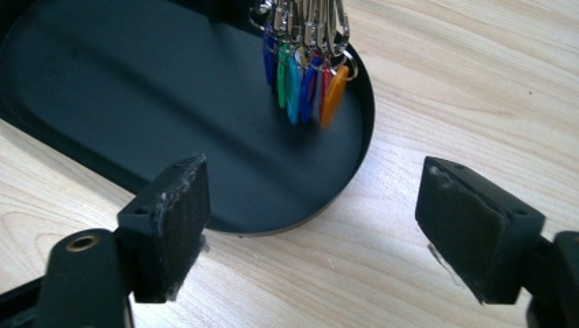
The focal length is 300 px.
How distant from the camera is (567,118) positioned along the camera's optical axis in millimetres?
205

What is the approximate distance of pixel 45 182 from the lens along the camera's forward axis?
20.0 cm

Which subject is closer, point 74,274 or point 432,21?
point 74,274

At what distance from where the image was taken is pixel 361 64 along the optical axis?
0.610 feet

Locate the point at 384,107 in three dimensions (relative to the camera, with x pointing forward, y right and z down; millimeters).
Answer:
(211, 68, -40)

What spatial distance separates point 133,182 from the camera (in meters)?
0.195

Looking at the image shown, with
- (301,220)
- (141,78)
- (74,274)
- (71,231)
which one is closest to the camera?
(74,274)

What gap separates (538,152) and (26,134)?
35.7 cm

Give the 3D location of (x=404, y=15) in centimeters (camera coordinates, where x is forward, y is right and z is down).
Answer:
(23.6, 9.3, -11.8)

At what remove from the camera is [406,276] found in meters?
0.175

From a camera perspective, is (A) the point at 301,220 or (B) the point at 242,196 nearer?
(A) the point at 301,220

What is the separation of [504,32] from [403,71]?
0.293 feet

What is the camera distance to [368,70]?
0.221 meters

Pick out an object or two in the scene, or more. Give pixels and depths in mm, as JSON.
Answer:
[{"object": "black oval tray", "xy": [137, 103], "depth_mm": 213}, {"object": "tags", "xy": [305, 75], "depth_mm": 167}]

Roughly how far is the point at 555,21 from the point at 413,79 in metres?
0.127

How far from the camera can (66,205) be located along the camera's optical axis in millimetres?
194

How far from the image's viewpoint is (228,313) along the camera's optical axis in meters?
0.171

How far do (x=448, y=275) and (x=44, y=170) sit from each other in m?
0.271
